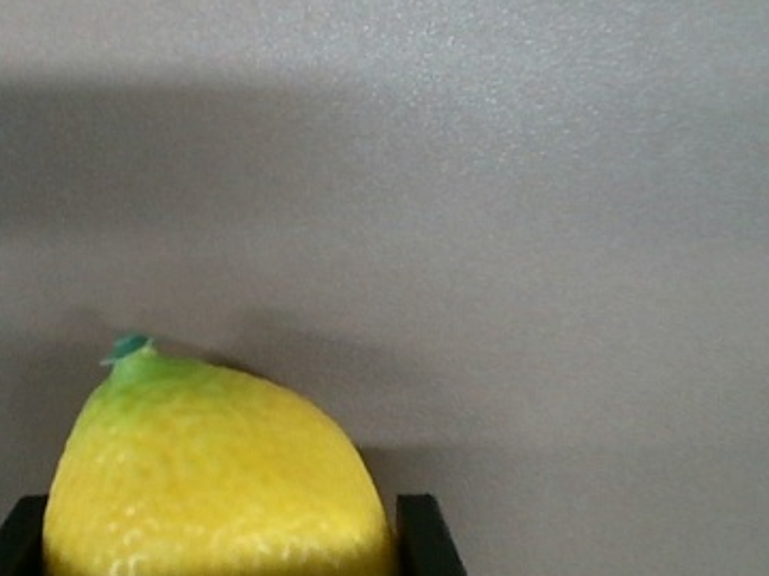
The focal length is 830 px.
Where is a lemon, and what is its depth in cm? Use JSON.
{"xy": [223, 553], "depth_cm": 12.1}
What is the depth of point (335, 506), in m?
0.131
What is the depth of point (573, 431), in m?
0.165
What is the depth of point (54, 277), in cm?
15.7
